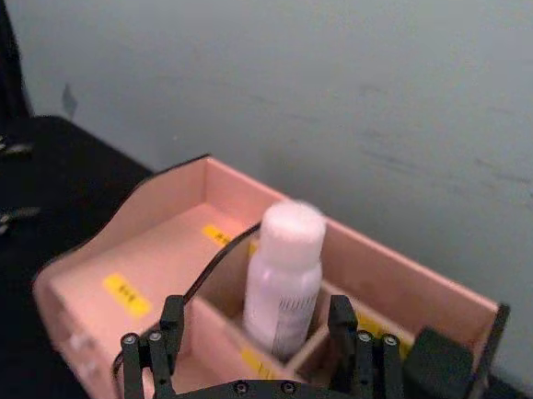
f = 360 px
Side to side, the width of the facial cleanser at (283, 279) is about 4.3cm.
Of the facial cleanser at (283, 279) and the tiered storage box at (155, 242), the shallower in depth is the facial cleanser.
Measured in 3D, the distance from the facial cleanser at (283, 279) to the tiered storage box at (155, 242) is 17.0cm.
